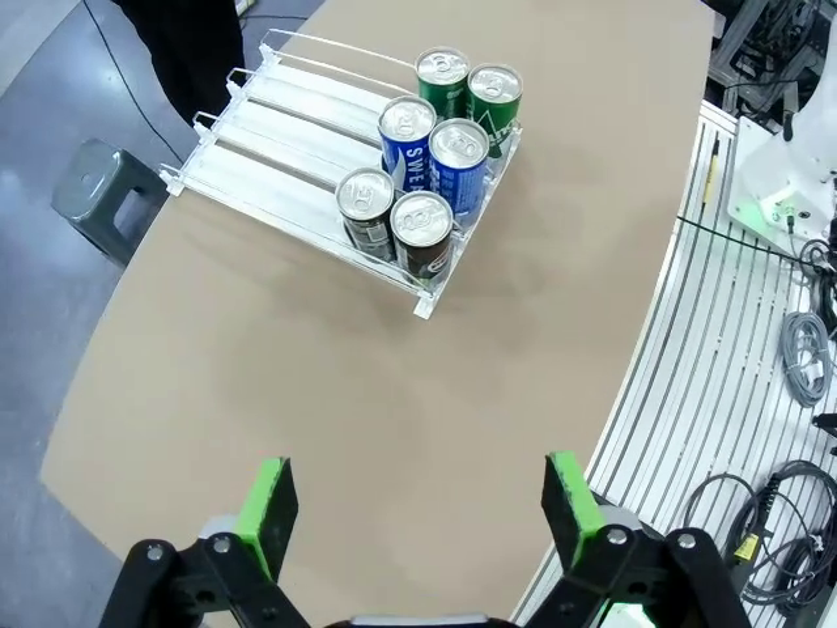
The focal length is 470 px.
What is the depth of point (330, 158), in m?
0.538
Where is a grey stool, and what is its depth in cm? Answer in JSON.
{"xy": [102, 173], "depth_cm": 111.3}
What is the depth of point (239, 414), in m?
0.477
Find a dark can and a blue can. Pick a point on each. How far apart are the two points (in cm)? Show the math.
Dark can: at (423, 216), depth ~ 38.8 cm
Blue can: at (408, 118), depth ~ 39.1 cm
Difference across the image ~ 9.3 cm
Depth difference = 39.1 - 38.8 = 0.3 cm
Distance = sqrt(difference across the image**2 + depth difference**2) = sqrt(9.3**2 + 0.3**2) = 9.3 cm
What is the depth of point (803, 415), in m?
0.579
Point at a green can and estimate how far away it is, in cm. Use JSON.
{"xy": [495, 85], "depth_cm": 39.7}
